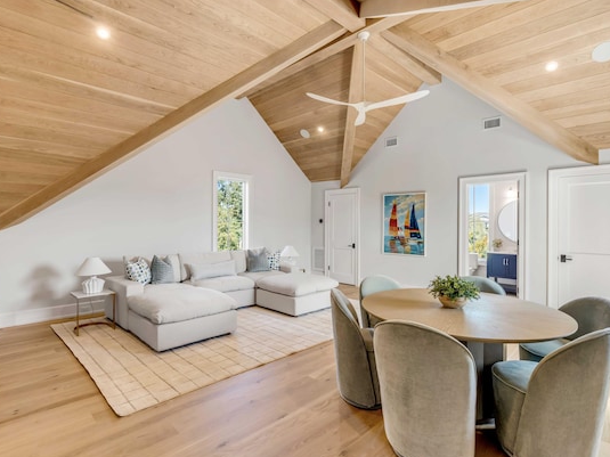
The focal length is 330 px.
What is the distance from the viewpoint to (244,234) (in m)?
6.75

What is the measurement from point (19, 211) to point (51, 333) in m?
1.51

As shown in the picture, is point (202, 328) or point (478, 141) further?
point (478, 141)

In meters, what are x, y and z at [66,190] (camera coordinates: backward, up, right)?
(-3.84, 0.43, -2.71)

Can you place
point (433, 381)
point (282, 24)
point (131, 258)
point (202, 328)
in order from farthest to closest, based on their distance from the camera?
point (131, 258), point (202, 328), point (282, 24), point (433, 381)

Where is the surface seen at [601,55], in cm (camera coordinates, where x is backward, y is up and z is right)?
(-306, 163, 279)

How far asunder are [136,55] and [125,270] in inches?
109

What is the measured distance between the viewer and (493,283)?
321cm

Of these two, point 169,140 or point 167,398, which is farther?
point 169,140

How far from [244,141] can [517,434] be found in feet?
19.7

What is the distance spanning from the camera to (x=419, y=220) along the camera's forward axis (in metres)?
6.06

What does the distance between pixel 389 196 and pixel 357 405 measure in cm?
468

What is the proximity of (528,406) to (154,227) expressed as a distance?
523 centimetres

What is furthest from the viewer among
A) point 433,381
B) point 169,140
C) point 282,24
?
point 169,140

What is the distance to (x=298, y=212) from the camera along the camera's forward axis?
7.71 meters

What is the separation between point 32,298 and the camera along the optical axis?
441 cm

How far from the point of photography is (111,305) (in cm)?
435

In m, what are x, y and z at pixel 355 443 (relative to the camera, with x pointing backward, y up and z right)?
(-2.04, -1.31, 0.31)

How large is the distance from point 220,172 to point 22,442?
187 inches

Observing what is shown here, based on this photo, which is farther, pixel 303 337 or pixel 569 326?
pixel 303 337

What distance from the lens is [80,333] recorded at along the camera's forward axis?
3.94 metres

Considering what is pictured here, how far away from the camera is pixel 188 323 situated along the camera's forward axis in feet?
11.6

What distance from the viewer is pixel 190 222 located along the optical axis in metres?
5.85
